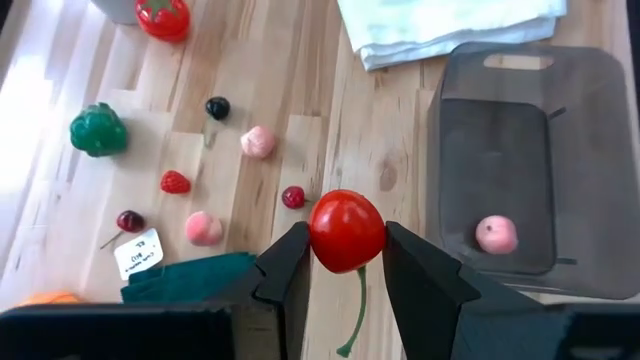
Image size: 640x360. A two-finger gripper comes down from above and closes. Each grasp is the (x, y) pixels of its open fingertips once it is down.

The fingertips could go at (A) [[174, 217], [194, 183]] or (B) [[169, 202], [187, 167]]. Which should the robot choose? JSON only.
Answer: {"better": "B", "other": "slips"}

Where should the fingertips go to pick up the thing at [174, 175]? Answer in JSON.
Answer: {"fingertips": [[167, 204], [189, 166]]}

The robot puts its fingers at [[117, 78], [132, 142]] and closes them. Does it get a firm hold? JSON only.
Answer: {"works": false, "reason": "slips"}

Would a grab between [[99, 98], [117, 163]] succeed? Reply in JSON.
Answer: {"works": true}

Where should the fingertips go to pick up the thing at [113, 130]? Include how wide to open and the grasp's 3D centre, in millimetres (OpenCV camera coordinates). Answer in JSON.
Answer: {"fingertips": [[92, 166], [124, 106]], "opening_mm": 72, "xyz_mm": [-226, -50, 341]}

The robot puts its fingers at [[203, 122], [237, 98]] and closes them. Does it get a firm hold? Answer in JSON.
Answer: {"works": true}

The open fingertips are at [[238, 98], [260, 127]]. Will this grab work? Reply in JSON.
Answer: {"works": false, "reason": "misses"}

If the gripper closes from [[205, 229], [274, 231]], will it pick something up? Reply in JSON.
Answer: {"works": false, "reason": "finger_hits_object"}

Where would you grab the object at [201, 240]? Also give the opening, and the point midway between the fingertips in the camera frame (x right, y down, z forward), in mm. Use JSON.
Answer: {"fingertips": [[199, 257], [214, 205]], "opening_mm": 52, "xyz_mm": [-113, 47, 319]}

